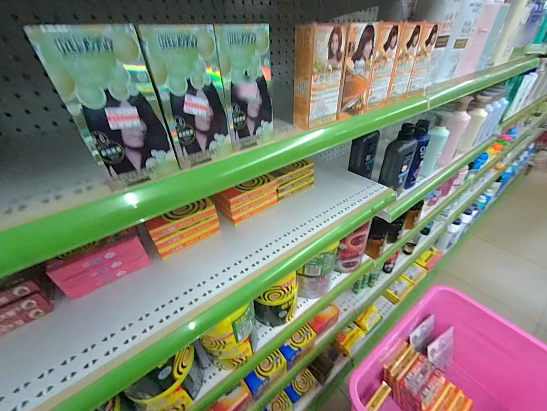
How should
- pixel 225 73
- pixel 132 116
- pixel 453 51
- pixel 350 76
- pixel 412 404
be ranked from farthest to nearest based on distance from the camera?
pixel 412 404
pixel 453 51
pixel 350 76
pixel 225 73
pixel 132 116

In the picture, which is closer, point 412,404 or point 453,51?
point 453,51

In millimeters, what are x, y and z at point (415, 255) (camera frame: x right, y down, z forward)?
(791, 278, 1307)

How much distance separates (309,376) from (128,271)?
3.293ft

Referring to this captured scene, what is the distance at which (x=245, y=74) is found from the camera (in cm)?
25.4

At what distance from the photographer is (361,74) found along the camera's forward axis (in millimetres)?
359

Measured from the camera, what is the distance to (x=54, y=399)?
0.937ft

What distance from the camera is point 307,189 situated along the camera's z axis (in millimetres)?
657

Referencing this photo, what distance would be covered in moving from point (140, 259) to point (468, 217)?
7.340 feet

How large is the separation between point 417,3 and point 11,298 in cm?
90.6

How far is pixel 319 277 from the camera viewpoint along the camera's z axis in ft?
2.120

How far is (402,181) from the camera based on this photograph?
696mm

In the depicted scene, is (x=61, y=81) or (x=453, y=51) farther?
(x=453, y=51)

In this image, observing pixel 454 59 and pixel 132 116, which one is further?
pixel 454 59

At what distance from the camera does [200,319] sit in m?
0.371

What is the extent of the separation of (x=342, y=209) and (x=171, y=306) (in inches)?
16.47

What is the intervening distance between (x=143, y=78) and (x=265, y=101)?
13.4cm

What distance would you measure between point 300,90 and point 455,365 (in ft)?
3.657

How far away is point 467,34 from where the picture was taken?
0.515 meters

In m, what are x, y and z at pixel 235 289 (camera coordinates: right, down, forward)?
(-0.066, 0.146, 0.409)

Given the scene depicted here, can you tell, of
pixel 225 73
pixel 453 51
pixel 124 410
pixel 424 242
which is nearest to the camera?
pixel 225 73

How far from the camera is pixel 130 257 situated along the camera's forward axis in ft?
1.405

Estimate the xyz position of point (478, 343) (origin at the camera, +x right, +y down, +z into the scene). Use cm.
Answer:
(70.9, 47.8, 81.1)
